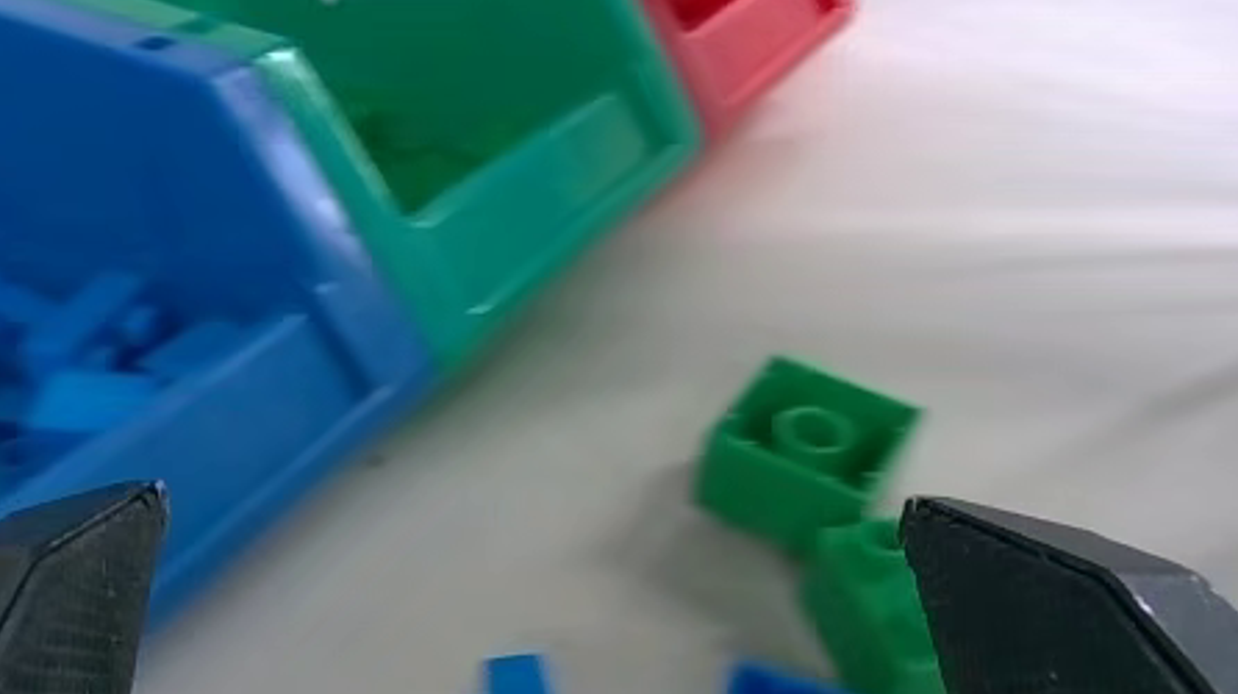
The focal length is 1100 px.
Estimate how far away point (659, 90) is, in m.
0.27
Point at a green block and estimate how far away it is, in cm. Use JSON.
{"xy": [798, 456], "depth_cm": 20.8}
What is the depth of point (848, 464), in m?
0.21
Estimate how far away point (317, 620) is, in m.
0.20
